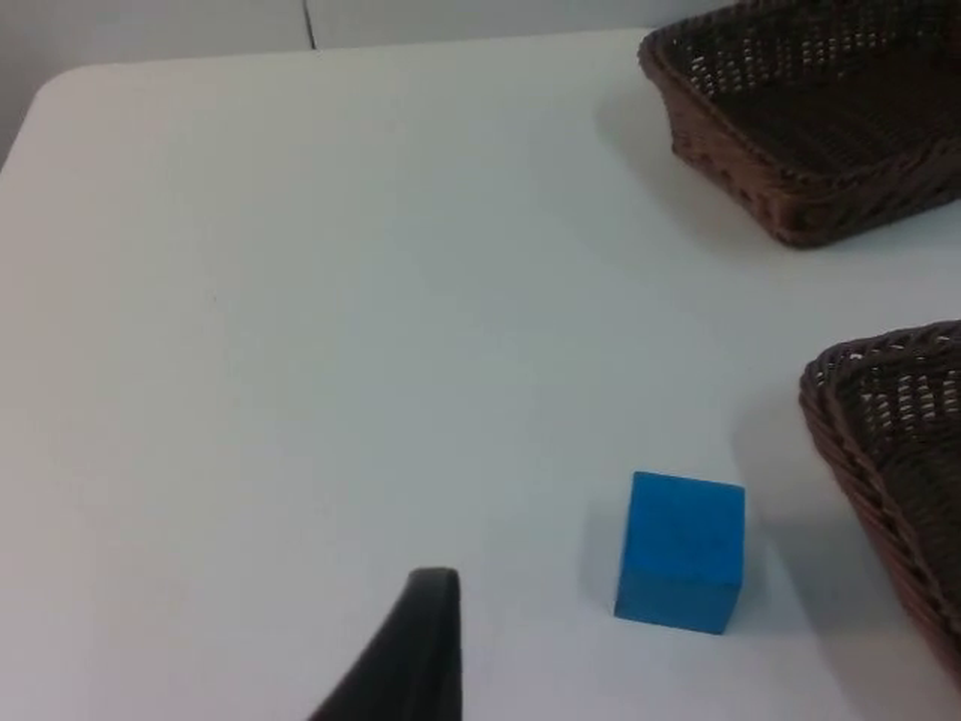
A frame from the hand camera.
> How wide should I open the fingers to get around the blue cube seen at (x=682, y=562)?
48 millimetres.
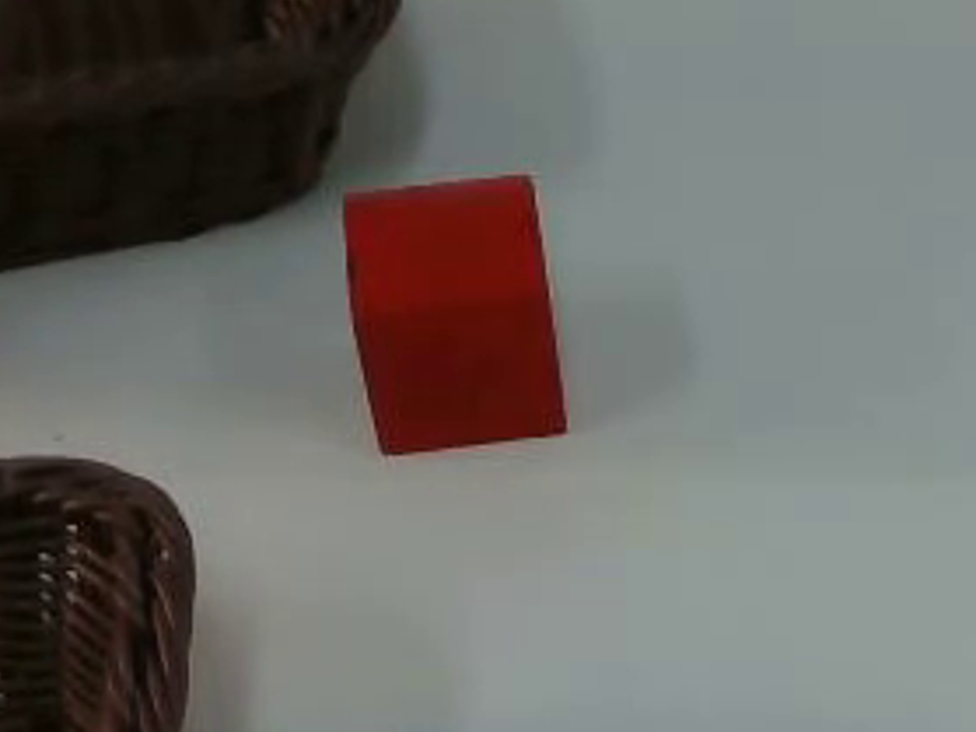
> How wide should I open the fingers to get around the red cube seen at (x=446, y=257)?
49 millimetres.
